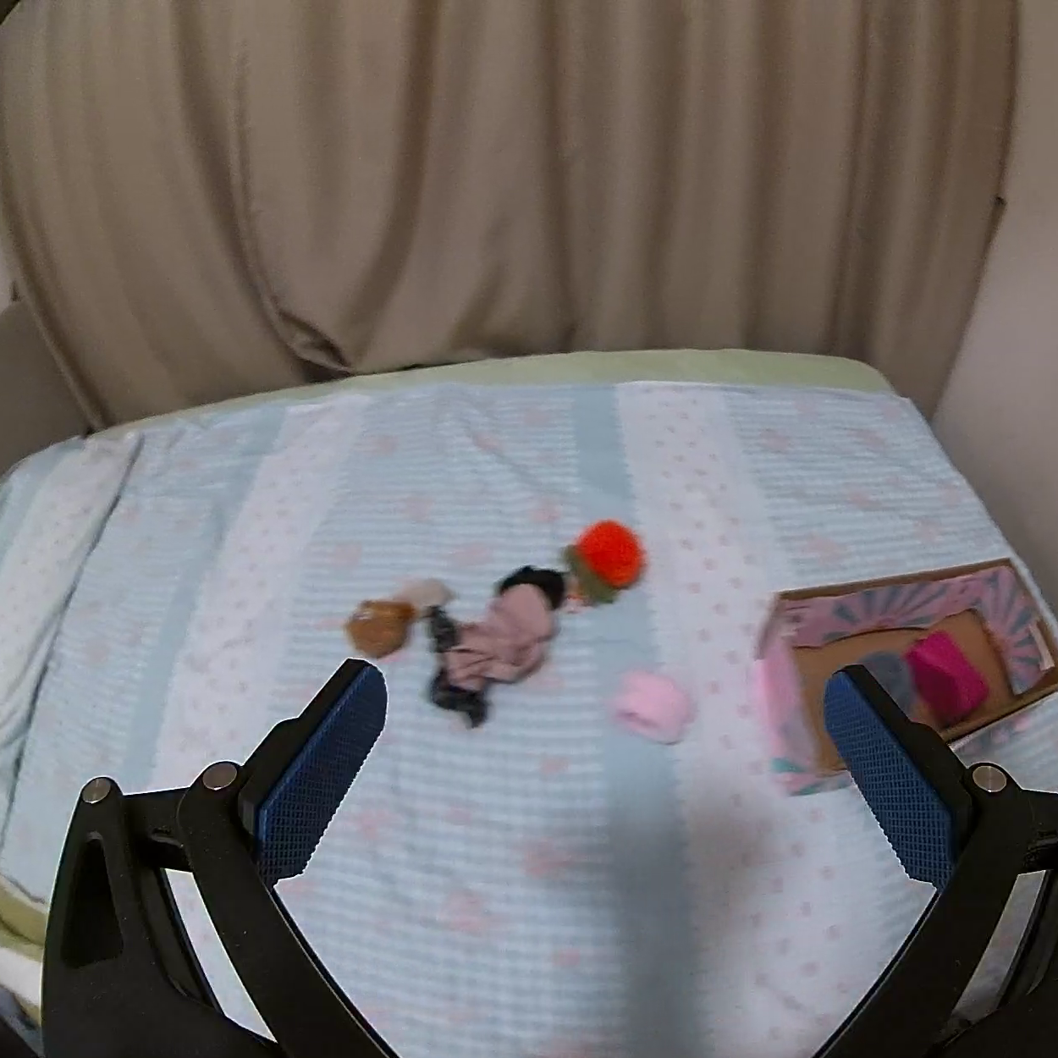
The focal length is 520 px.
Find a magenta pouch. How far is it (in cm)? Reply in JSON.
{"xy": [946, 682], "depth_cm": 40.8}
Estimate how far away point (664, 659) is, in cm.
47.9
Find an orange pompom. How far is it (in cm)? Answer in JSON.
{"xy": [612, 551], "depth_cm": 52.4}
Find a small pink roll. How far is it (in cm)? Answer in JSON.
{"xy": [652, 716], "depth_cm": 42.5}
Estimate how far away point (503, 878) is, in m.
0.335
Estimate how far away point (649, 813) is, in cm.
37.8
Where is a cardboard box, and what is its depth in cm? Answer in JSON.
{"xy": [802, 758], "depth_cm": 35.5}
